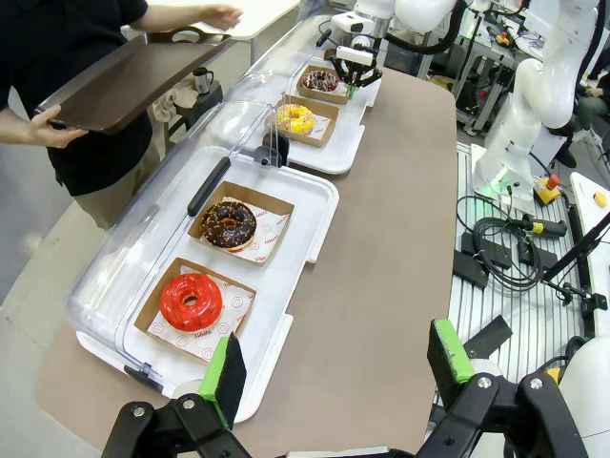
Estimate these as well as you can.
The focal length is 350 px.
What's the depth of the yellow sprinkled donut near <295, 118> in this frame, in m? around 0.749 m
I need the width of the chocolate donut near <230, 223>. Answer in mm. around 90 mm
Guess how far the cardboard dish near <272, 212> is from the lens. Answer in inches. around 24.2 in
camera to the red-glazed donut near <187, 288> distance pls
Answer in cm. around 48.7 cm
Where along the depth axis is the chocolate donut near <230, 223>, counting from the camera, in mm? around 570 mm
